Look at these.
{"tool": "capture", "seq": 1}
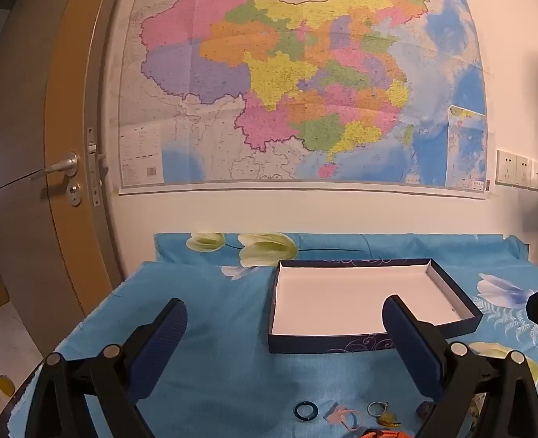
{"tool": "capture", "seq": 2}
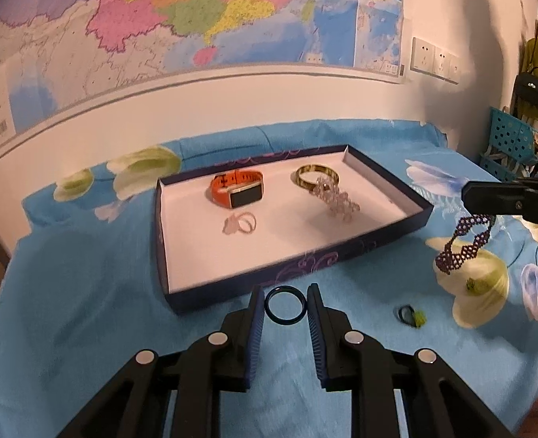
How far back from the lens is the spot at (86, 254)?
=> 9.0 inches
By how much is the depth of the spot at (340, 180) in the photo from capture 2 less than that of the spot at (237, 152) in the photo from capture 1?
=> 5.6 inches
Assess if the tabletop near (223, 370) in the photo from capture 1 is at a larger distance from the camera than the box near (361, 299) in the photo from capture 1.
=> no
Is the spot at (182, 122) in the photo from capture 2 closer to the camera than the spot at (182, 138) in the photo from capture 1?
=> yes
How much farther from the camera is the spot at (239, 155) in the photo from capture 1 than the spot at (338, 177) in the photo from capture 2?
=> 5.9 inches
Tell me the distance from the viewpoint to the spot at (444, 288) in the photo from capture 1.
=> 12.9 inches
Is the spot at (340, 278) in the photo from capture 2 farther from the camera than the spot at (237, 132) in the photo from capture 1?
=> no
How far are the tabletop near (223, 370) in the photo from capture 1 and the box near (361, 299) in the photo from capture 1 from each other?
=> 9.0 inches
